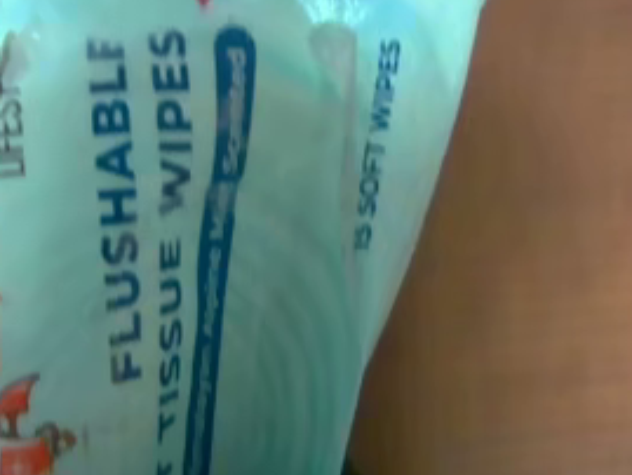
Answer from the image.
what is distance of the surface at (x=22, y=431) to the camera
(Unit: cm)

Maybe 7.2 centimeters.

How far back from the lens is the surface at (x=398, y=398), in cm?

Roughly 11.9 centimeters from the viewpoint.

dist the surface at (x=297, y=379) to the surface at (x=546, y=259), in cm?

approx 5.8 centimeters

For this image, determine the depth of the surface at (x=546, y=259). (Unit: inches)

I'd say 5.0 inches.

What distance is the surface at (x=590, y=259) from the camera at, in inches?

Around 5.0 inches.

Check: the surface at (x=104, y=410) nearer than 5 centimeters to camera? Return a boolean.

false

